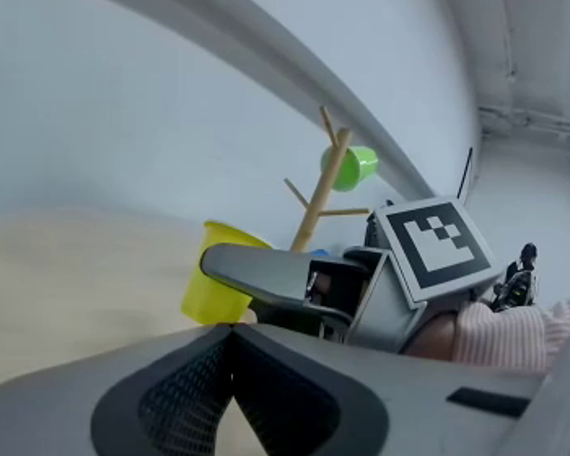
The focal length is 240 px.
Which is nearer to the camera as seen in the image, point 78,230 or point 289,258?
point 289,258

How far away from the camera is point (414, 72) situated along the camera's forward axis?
4.290ft

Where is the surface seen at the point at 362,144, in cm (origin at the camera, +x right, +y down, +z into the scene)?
(46.4, -47.9, 139.4)

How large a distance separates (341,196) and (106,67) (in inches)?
51.06

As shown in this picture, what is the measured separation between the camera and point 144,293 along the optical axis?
0.34m

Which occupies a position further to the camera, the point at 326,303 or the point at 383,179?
the point at 383,179

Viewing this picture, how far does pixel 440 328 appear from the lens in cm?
13.6

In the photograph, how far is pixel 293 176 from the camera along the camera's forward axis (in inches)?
44.96

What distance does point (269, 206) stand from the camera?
111.0 cm

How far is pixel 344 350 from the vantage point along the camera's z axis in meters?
0.09

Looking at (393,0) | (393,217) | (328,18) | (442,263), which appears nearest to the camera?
(442,263)

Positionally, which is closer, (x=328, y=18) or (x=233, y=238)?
(x=233, y=238)

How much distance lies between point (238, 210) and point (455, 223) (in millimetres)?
914

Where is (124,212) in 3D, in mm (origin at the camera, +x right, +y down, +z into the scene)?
(-476, -37, 636)

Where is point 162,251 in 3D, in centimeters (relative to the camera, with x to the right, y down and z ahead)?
(-27.6, 5.9, 51.6)

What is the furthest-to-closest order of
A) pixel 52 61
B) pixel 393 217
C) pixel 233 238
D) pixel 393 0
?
pixel 393 0 > pixel 52 61 > pixel 233 238 > pixel 393 217

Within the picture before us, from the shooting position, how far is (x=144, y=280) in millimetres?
376

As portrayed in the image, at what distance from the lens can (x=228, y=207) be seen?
97.2 centimetres

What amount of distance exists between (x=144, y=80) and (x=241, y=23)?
40.8 cm

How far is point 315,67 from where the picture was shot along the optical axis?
2.849ft

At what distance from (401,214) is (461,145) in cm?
314.1

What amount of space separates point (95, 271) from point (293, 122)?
3.108 feet

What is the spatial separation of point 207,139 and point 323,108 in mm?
630
